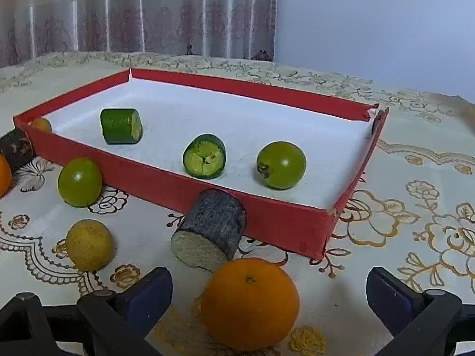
In this photo, the way the green fruit located at (281, 164) must go, left or right, to reach the yellow fruit located at (89, 244) is left.
Sliding the green fruit located at (281, 164) over to the yellow fruit located at (89, 244) would move it in the image in this vertical direction: down.
Going from the red tray located at (159, 180) to the green fruit located at (281, 164) in camera left/right, up/down and forward/back terms: 8 centimetres to the right, 1 centimetre up and 3 centimetres forward.
